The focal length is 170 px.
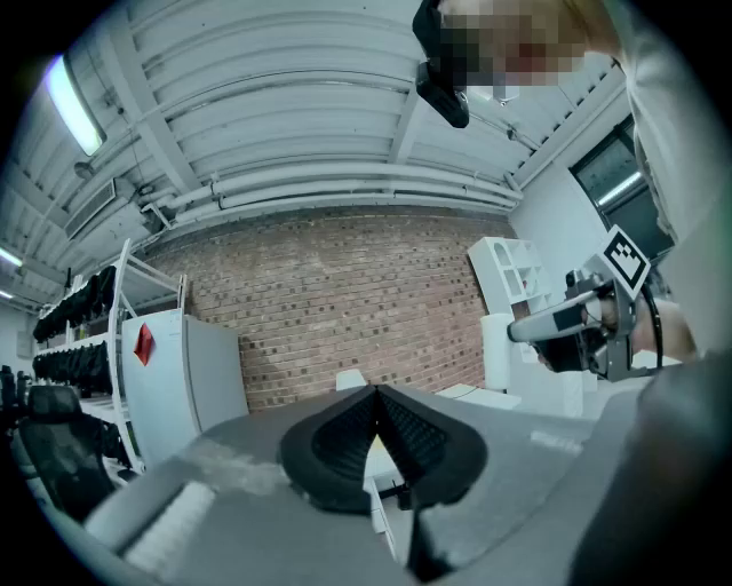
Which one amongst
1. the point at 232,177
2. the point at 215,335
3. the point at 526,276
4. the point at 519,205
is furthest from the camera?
the point at 519,205

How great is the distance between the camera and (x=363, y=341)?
3.920 ft

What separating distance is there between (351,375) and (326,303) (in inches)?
20.78

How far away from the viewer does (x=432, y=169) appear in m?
1.141

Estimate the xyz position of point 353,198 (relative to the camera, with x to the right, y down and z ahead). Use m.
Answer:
(-0.122, -0.815, 1.308)

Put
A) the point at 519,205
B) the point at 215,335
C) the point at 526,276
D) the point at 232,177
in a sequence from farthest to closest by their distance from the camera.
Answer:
the point at 519,205, the point at 526,276, the point at 232,177, the point at 215,335

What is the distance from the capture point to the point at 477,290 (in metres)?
1.471

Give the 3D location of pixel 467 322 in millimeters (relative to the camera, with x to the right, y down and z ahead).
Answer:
(857, 219, 1376)

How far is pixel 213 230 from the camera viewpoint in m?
1.172

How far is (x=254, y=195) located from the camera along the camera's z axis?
104.3 centimetres

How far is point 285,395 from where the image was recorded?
101.8cm

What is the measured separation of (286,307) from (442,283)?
1.257 m

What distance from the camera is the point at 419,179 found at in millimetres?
1289

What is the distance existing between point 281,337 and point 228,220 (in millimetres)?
1156

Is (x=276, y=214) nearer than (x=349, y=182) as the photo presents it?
No

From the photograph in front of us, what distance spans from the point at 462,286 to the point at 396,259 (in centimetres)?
66.2

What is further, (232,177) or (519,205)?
(519,205)

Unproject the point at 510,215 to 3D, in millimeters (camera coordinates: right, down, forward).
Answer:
(1850, -1063, 1752)

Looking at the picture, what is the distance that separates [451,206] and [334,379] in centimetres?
196.0

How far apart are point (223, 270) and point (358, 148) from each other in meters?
1.434

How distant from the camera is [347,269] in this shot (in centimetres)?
129.8

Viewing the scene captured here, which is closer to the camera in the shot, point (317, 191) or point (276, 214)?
point (317, 191)

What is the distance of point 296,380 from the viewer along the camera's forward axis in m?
1.057
